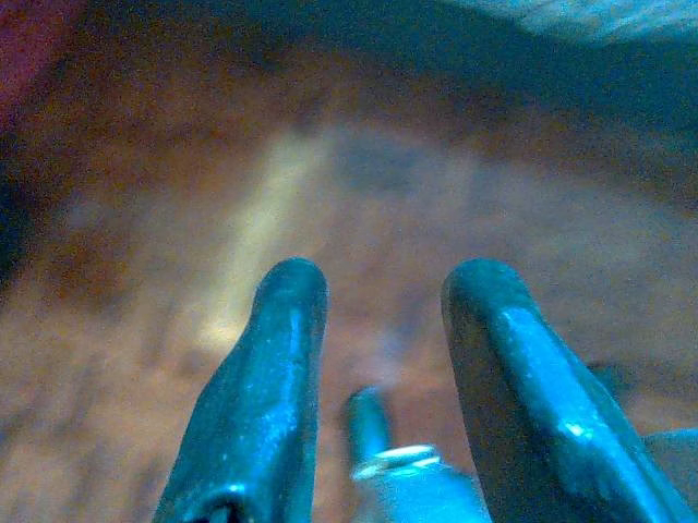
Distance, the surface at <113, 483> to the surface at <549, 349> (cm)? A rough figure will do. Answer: 71 cm.
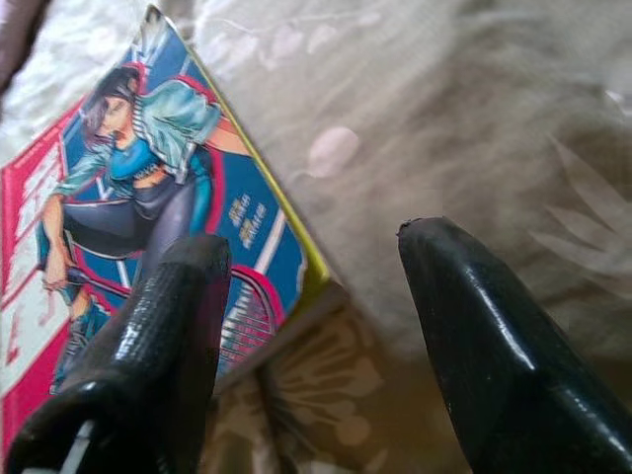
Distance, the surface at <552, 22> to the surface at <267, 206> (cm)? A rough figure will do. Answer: 10 cm.
